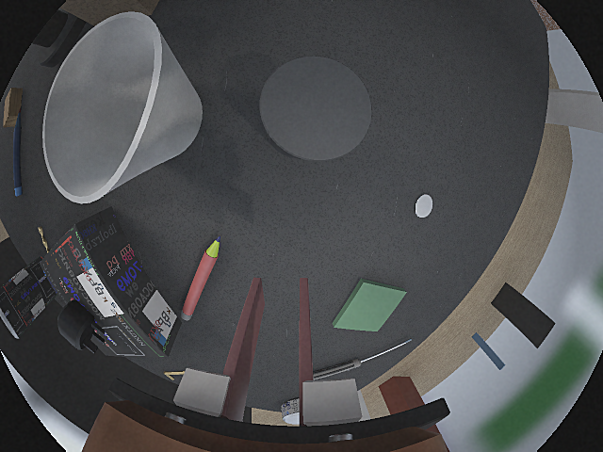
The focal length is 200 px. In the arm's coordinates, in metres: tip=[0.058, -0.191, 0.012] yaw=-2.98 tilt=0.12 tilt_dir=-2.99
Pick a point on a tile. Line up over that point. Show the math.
Tile: pixel (368, 306)
Going straight down, the gripper lands at: (278, 239)
Error right in the image ≈ 0.083 m
Error up in the image ≈ -0.076 m
Image right, in the arm's axes = (cos(yaw), sin(yaw)) = (cos(-2.98), sin(-2.98)) = (-0.987, -0.161)
Image up, in the arm's axes = (-sin(yaw), cos(yaw)) = (0.161, -0.987)
Move = error right * image right + error up * image up = 0.083 * (-0.987, -0.161) + (-0.076) * (0.161, -0.987) = (-0.094, 0.062) m
Target = tip + move = (0.058, -0.191) + (-0.094, 0.062) = (-0.036, -0.129) m
Length of the move = sqrt((-0.094)^2 + 0.062^2) = 0.113 m
Already lined up (within 0.02 m)? 0.113 >= 0.02, so no
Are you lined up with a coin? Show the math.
Coin: pixel (423, 205)
Going straight down, the gripper lands at: (278, 239)
Error right in the image ≈ 0.127 m
Error up in the image ≈ 0.024 m
Image right, in the arm's axes = (cos(yaw), sin(yaw)) = (cos(-2.98), sin(-2.98)) = (-0.987, -0.161)
Image up, in the arm's axes = (-sin(yaw), cos(yaw)) = (0.161, -0.987)
Move = error right * image right + error up * image up = 0.127 * (-0.987, -0.161) + 0.024 * (0.161, -0.987) = (-0.121, -0.044) m
Target = tip + move = (0.058, -0.191) + (-0.121, -0.044) = (-0.063, -0.235) m
Length of the move = sqrt((-0.121)^2 + (-0.044)^2) = 0.129 m
Lined up (within 0.02 m)? 0.129 >= 0.02, so no
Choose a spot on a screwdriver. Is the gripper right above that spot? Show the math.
Screwdriver: pixel (347, 364)
Going straight down, the gripper lands at: (278, 239)
Error right in the image ≈ 0.074 m
Error up in the image ≈ -0.184 m
Image right, in the arm's axes = (cos(yaw), sin(yaw)) = (cos(-2.98), sin(-2.98)) = (-0.987, -0.161)
Image up, in the arm's axes = (-sin(yaw), cos(yaw)) = (0.161, -0.987)
Move = error right * image right + error up * image up = 0.074 * (-0.987, -0.161) + (-0.184) * (0.161, -0.987) = (-0.103, 0.170) m
Target = tip + move = (0.058, -0.191) + (-0.103, 0.170) = (-0.045, -0.021) m
Length of the move = sqrt((-0.103)^2 + 0.170^2) = 0.199 m
Lined up (within 0.02 m)? 0.199 >= 0.02, so no
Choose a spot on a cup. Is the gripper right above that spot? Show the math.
Cup: pixel (121, 110)
Going straight down, the gripper lands at: (278, 239)
Error right in the image ≈ -0.107 m
Error up in the image ≈ 0.109 m
Image right, in the arm's axes = (cos(yaw), sin(yaw)) = (cos(-2.98), sin(-2.98)) = (-0.987, -0.161)
Image up, in the arm's axes = (-sin(yaw), cos(yaw)) = (0.161, -0.987)
Move = error right * image right + error up * image up = -0.107 * (-0.987, -0.161) + 0.109 * (0.161, -0.987) = (0.123, -0.090) m
Target = tip + move = (0.058, -0.191) + (0.123, -0.090) = (0.181, -0.281) m
Length of the move = sqrt(0.123^2 + (-0.090)^2) = 0.152 m
Lined up (within 0.02 m)? 0.152 >= 0.02, so no
